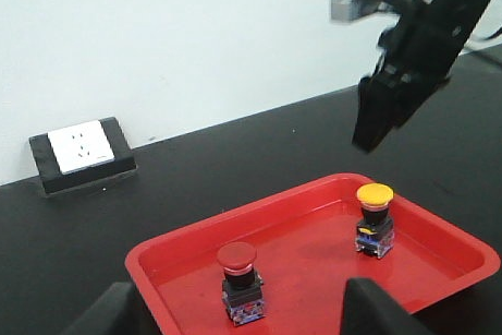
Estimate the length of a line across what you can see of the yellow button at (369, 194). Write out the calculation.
True size ≈ 3.8 cm
Endpoints: (356, 194), (392, 194)
Apparent size = 392 - 356 = 36 px
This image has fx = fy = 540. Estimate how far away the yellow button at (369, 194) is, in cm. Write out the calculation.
Depth = focal length × true size / apparent size = 540 × 3.8 / 36 = 57.0 cm
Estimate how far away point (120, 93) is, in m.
0.933
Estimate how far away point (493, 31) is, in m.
1.267
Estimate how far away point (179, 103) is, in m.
0.987
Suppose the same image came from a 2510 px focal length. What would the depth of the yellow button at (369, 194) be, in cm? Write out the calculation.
Depth = focal length × true size / apparent size = 2510 × 3.8 / 36 = 264.9 cm
